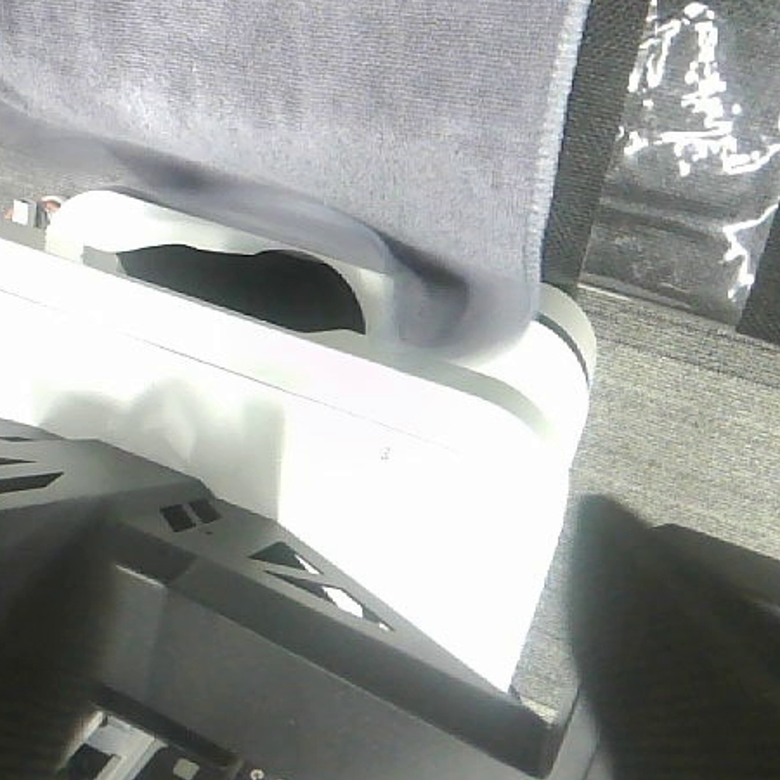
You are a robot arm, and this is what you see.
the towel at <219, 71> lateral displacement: left: 3.4 cm
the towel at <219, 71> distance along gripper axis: 18.9 cm
